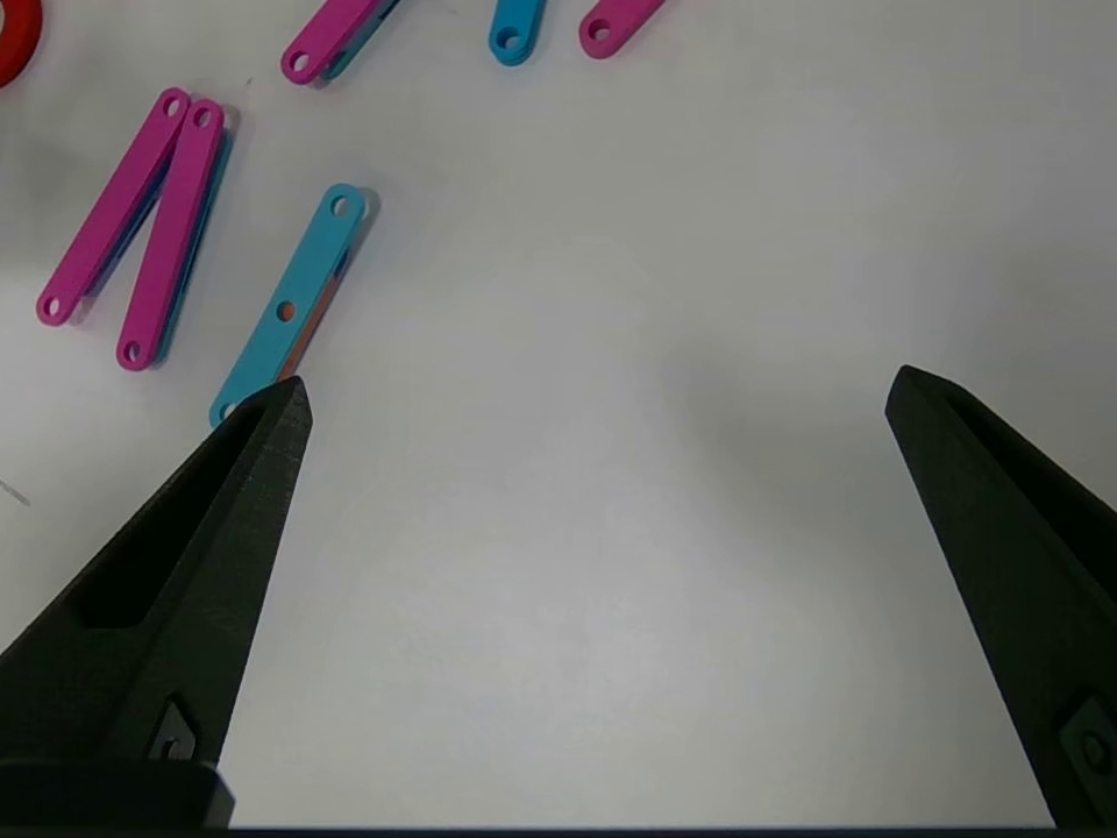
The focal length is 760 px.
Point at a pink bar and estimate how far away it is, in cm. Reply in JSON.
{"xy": [149, 149], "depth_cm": 35.2}
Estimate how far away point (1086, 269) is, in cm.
24.5
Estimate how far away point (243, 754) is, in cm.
31.3
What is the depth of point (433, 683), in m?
0.292
